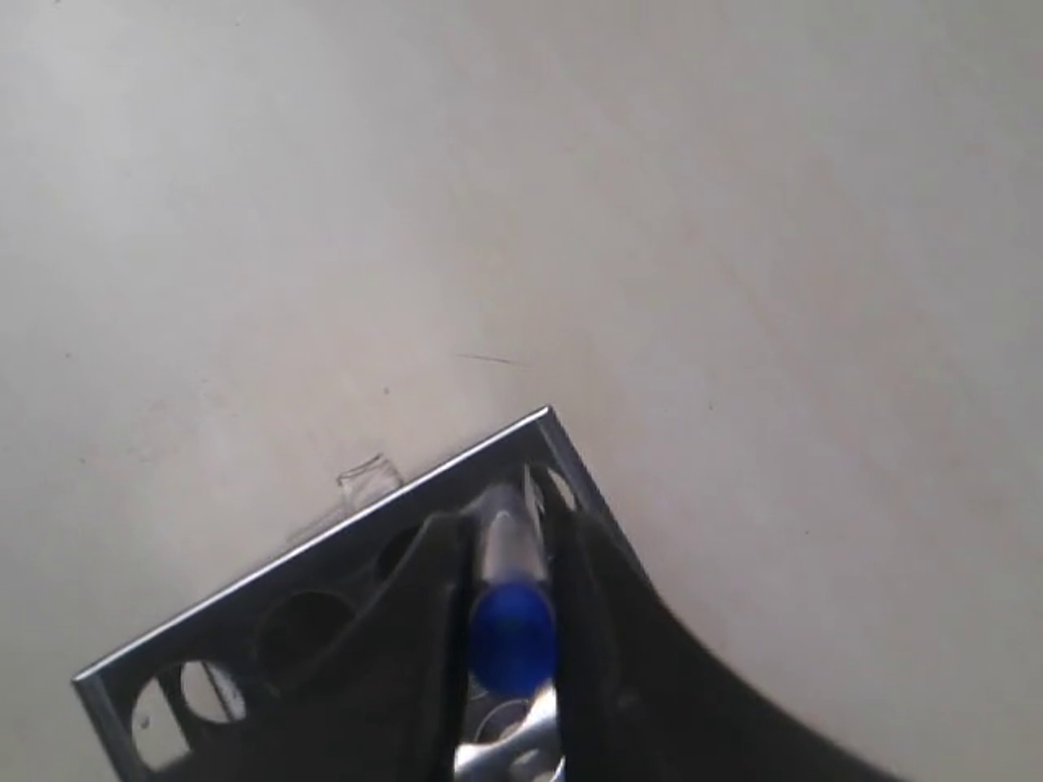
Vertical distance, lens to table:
0.264 meters
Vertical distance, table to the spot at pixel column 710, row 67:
0.000 meters
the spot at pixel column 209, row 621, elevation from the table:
0.088 meters
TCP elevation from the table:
0.141 meters
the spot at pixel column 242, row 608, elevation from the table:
0.088 meters
